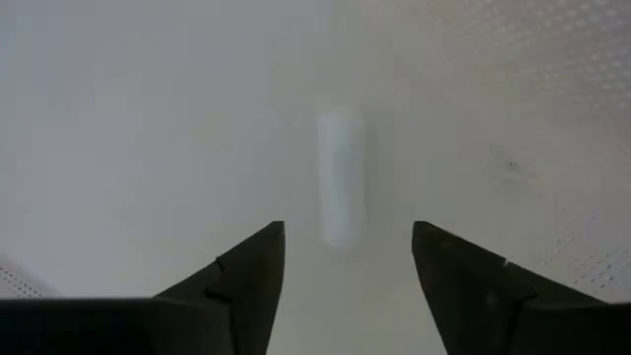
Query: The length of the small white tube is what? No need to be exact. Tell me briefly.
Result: Approximately 9 centimeters.
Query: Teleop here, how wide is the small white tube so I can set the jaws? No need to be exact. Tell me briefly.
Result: 3 centimeters, roughly.
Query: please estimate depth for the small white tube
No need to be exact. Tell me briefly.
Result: The camera is 20 centimeters from the small white tube.
